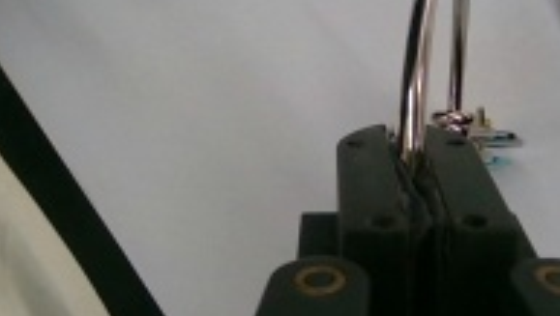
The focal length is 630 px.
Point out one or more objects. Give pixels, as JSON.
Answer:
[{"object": "metal key ring", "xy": [430, 42]}]

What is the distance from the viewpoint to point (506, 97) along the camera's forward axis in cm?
26.7

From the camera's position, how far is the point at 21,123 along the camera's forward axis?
1.498ft

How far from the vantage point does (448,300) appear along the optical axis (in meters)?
0.08

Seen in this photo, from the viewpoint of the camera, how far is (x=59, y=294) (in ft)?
1.40

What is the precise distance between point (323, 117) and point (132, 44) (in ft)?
0.38

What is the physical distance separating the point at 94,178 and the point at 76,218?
94mm

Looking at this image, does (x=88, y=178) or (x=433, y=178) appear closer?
(x=433, y=178)

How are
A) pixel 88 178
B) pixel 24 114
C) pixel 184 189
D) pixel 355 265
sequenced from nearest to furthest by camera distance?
pixel 355 265 → pixel 184 189 → pixel 88 178 → pixel 24 114

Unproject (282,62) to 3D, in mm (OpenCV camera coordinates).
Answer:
(2, -47, 310)

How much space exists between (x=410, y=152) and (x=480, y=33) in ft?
0.59

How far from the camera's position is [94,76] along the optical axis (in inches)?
13.89

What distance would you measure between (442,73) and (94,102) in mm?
188

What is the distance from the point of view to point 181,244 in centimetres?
32.8

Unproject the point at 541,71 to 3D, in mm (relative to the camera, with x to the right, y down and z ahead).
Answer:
(113, -38, 262)

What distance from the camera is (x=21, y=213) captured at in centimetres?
43.5

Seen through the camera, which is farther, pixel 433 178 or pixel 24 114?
pixel 24 114

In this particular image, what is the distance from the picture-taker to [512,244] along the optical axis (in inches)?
3.06
